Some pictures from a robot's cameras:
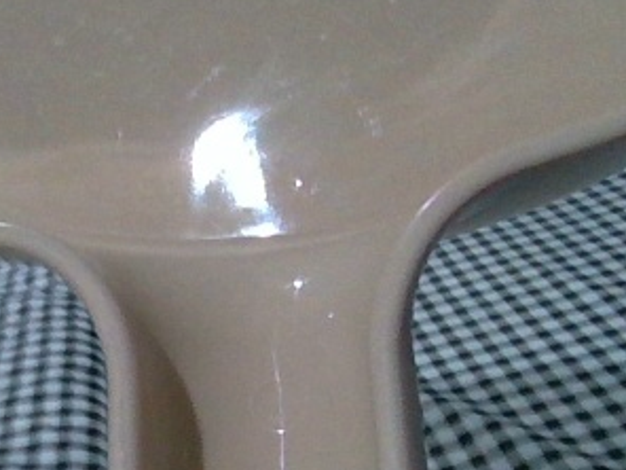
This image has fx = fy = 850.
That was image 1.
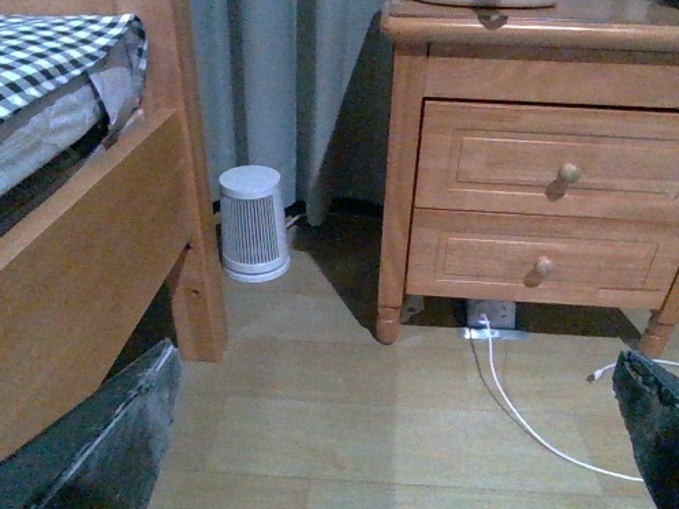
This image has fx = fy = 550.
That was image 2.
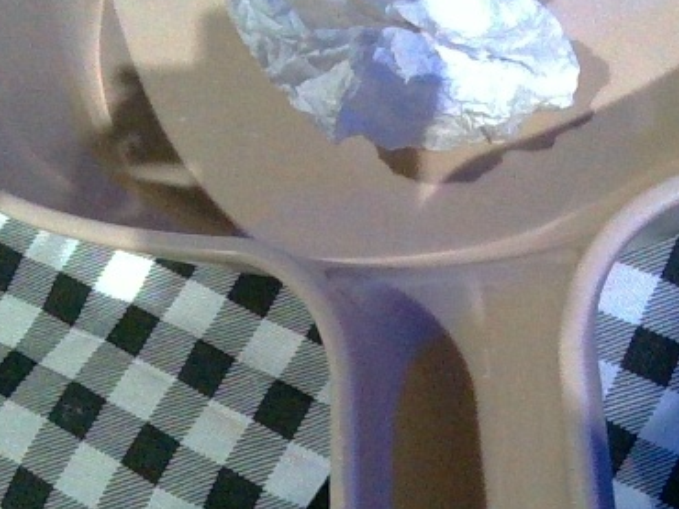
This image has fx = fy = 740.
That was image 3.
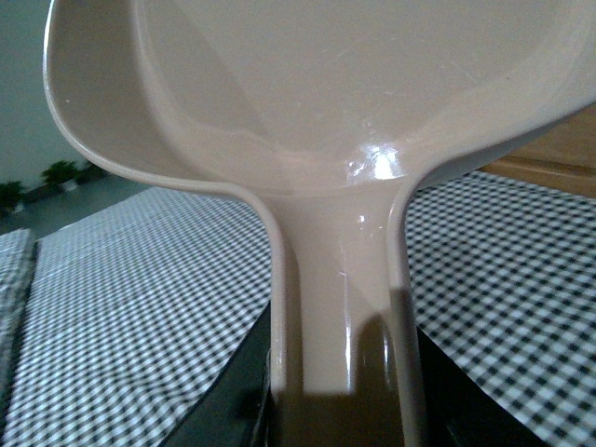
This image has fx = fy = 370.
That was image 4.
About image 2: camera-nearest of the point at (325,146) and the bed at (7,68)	the bed at (7,68)
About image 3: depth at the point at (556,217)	14.3 cm
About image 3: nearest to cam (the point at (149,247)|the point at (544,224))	the point at (149,247)
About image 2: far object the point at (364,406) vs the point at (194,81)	the point at (364,406)
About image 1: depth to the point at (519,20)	15.7 cm
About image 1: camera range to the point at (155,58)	16.0 cm
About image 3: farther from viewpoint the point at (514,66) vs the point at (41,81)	the point at (41,81)
